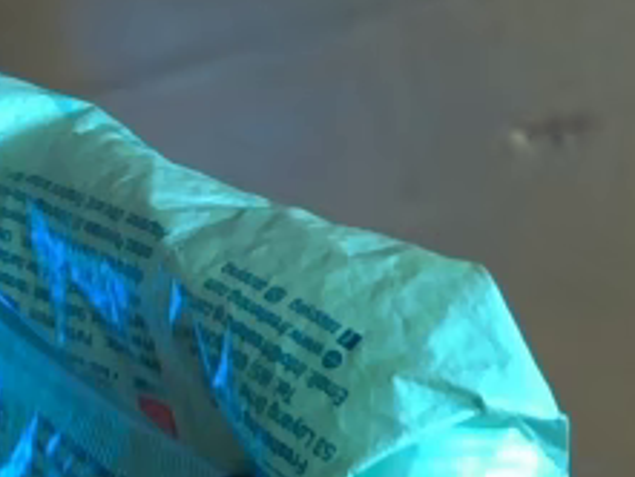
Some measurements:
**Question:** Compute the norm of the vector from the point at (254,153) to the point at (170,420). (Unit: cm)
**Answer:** roughly 15.4 cm

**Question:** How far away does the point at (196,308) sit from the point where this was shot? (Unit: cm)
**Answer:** 9.8 cm from the camera.

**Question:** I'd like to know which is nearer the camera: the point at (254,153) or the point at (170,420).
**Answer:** The point at (170,420) is nearer the lens.

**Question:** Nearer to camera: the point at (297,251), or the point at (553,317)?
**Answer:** The nearer one is the point at (297,251).

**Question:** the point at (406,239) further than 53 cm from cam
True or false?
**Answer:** False

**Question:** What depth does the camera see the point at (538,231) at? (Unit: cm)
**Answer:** Estimated at 24.8 cm.

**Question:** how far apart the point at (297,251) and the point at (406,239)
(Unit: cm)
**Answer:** Estimated: 15.7 cm.

